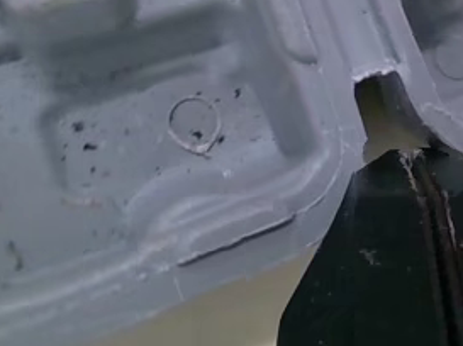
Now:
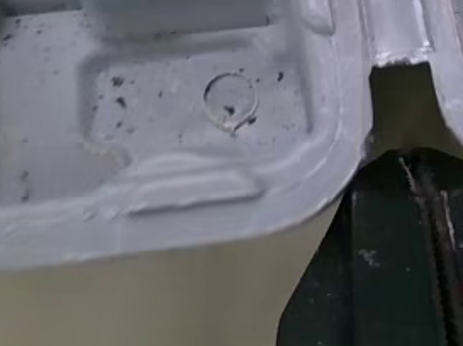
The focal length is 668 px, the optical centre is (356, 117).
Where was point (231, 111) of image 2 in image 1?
moved
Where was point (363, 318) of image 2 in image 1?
on the gripper
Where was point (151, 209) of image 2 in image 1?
moved
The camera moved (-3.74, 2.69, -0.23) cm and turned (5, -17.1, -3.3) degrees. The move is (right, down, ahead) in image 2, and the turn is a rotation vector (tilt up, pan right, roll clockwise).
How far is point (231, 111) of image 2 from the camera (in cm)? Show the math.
Match in image 1: it moved, so can't triangulate
Depth by eye: about 9.9 cm
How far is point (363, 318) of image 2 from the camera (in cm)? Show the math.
Match in image 1: it moves with the camera, so can't triangulate
Depth by eye: about 6.1 cm
